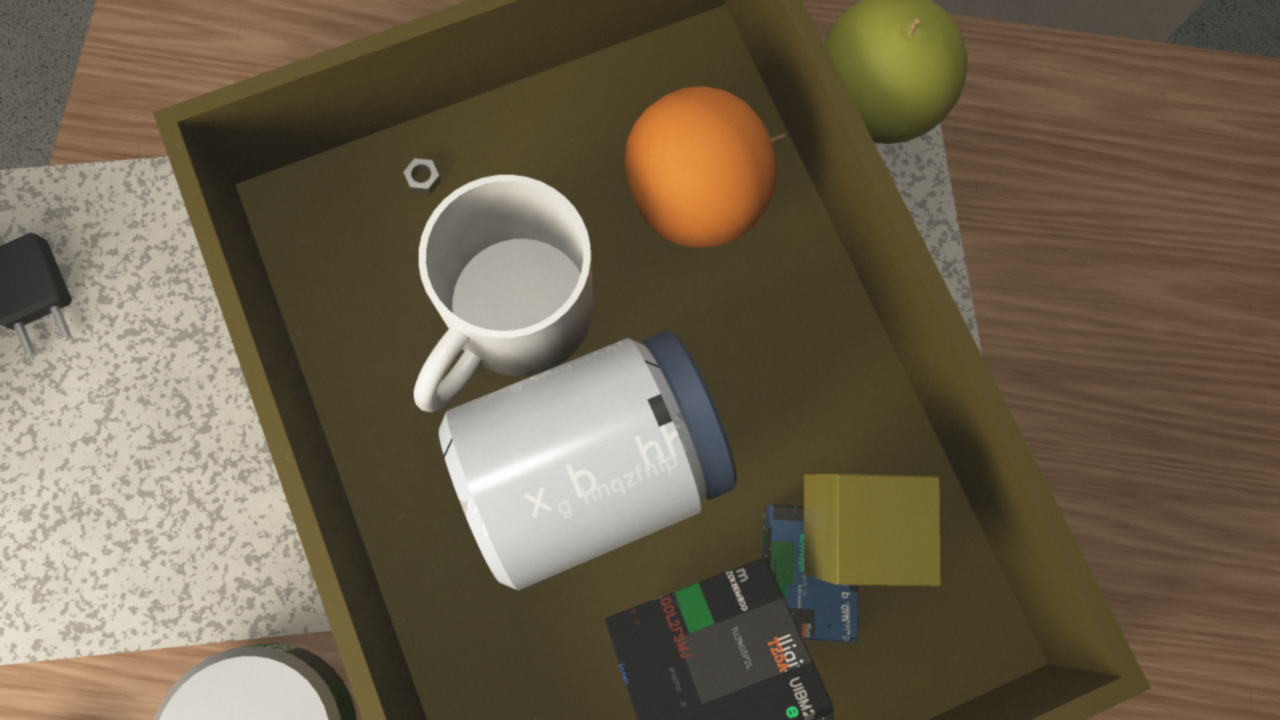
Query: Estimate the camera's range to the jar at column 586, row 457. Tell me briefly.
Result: About 410 mm.
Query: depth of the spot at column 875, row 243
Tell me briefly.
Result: 482 mm or so.
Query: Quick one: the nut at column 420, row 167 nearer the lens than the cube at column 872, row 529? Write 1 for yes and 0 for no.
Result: 0
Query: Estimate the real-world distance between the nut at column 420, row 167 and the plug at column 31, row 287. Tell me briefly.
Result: ~201 mm
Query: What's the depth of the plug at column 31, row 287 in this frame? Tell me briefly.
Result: Roughly 497 mm from the viewpoint.
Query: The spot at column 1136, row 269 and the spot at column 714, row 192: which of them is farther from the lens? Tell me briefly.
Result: the spot at column 1136, row 269
